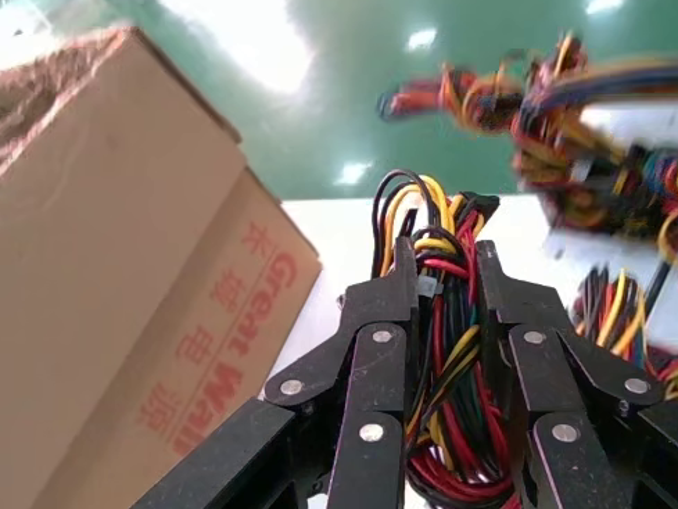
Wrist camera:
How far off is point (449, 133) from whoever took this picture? Around 197.7cm.
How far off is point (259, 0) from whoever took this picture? Around 337.2cm.
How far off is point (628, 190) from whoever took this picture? Around 31.4cm.
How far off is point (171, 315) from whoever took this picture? Around 49.2cm.
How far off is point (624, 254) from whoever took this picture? Around 31.9cm.
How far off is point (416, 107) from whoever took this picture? Around 39.5cm.
